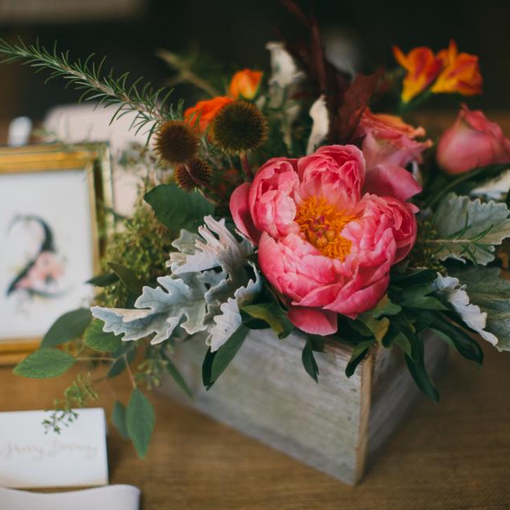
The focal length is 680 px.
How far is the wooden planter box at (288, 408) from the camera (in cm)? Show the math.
Edges: (179, 342), (385, 442)
Actual size ≈ 23.9 cm
Apparent size = √((385 − 179)² + (442 − 342)²) = 229 px
Depth = focal length × actual size ÷ apparent size = 680 × 23.9 ÷ 229 = 71.0 cm
